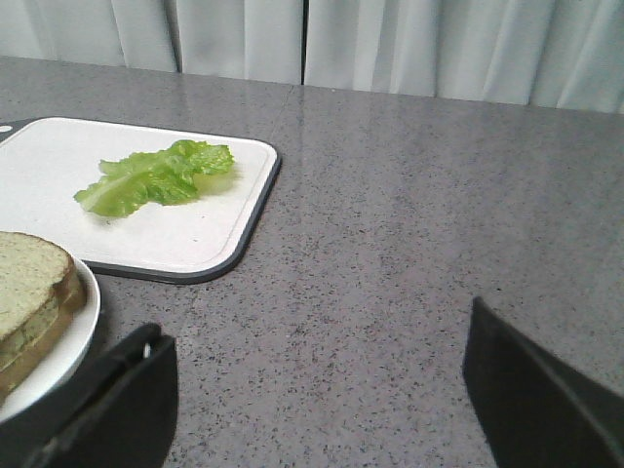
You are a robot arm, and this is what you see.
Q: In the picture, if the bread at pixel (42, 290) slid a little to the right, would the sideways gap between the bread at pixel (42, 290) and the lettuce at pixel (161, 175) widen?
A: no
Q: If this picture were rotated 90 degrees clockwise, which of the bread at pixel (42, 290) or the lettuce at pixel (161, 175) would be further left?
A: the bread
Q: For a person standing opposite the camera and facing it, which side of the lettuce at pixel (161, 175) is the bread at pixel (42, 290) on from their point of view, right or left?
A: right
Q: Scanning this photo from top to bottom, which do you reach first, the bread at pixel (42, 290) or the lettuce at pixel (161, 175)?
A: the lettuce
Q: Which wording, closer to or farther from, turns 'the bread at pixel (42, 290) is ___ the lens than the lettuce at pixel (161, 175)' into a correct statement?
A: closer to
